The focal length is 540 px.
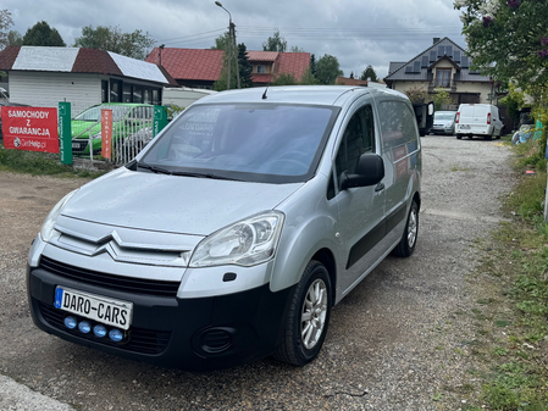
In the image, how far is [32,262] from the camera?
3.26 m

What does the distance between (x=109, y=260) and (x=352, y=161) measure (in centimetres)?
196

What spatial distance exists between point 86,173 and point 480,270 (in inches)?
345

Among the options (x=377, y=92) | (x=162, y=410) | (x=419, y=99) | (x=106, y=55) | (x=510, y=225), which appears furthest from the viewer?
(x=419, y=99)

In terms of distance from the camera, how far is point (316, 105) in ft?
13.7

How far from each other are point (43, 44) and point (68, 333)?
1851 inches

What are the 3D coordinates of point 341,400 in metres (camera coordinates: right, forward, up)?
(0.39, 3.14, -1.12)

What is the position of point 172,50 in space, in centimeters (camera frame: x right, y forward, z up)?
(-1025, 5387, 1570)

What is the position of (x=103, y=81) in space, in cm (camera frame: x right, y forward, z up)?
(-812, 2530, 592)

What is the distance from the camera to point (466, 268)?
227 inches

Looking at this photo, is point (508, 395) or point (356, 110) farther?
point (356, 110)

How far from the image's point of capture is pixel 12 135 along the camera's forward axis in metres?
12.7

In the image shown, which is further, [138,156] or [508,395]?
[138,156]

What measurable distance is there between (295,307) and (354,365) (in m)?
0.73

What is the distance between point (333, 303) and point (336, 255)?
13.7 inches

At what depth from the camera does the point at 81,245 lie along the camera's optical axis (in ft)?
10.2

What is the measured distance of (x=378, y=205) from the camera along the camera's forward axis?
4537 millimetres

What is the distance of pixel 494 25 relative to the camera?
24.9ft

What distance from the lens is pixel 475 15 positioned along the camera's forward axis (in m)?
8.27

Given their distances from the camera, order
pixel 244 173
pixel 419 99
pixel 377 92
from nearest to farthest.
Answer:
pixel 244 173, pixel 377 92, pixel 419 99

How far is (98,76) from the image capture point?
982 inches

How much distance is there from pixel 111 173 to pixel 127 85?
24.9 meters

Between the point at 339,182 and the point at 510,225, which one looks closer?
the point at 339,182
